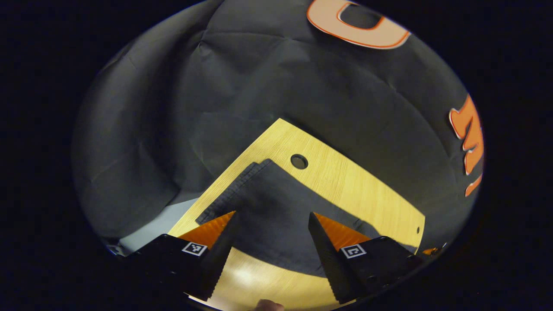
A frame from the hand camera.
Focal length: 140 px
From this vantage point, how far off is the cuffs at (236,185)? 27.6 centimetres.
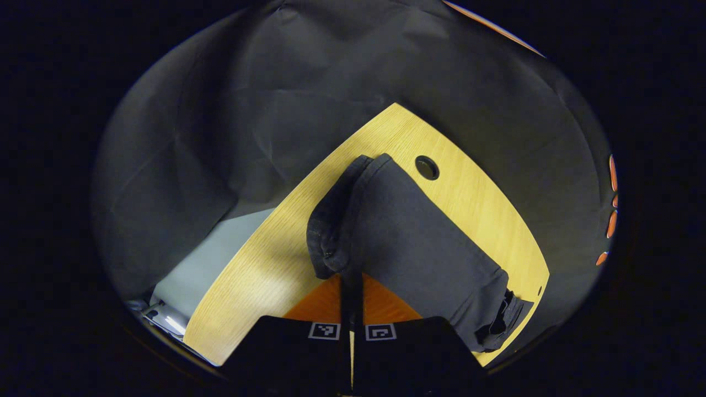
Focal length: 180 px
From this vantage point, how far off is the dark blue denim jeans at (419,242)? 22.5 centimetres.
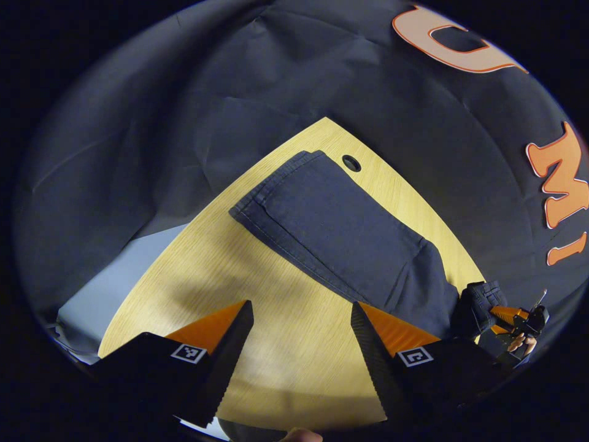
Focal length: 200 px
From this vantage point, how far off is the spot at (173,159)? 54.0 centimetres.
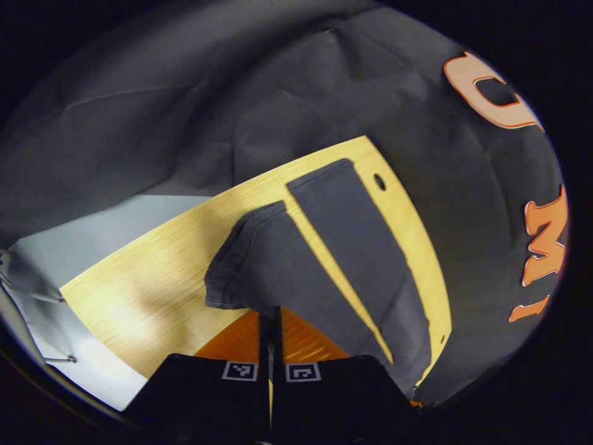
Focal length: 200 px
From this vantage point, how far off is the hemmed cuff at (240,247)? 20.4 centimetres.
